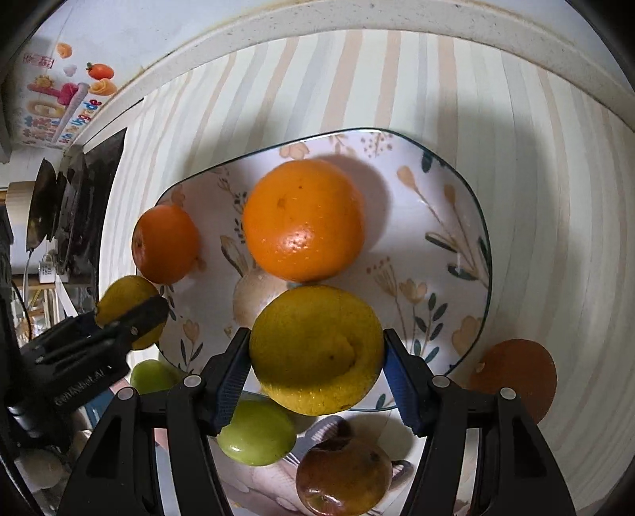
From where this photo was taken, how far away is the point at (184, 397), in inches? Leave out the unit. 2.4
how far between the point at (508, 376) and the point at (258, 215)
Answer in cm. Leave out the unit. 13.9
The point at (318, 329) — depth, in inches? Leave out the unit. 3.6
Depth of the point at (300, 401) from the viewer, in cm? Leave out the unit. 9.1
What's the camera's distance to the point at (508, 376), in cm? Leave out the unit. 7.9
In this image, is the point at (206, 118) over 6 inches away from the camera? Yes
